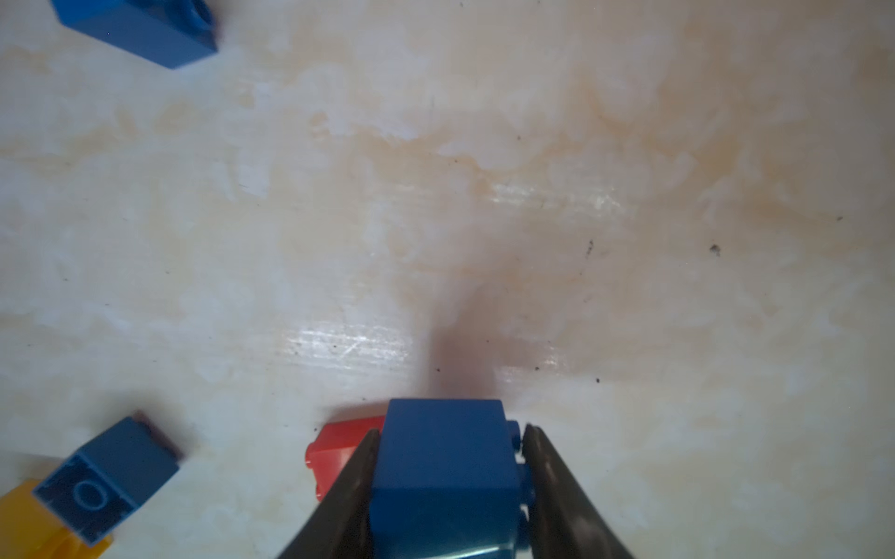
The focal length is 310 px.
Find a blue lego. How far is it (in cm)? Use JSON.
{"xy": [119, 468], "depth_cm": 12.7}
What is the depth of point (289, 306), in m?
0.128
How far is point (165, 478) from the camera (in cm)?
13.7
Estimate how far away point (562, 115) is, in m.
0.109
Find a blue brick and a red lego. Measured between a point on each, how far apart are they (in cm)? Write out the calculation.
Blue brick: pixel (445, 501), depth ~ 7.2 cm
Red lego: pixel (327, 453), depth ~ 12.3 cm
Gap in the image plane ~ 5.0 cm
Depth gap = 12.3 - 7.2 = 5.1 cm
Distance = sqrt(gap in the image plane**2 + depth gap**2) = sqrt(5.0**2 + 5.1**2) = 7.1 cm
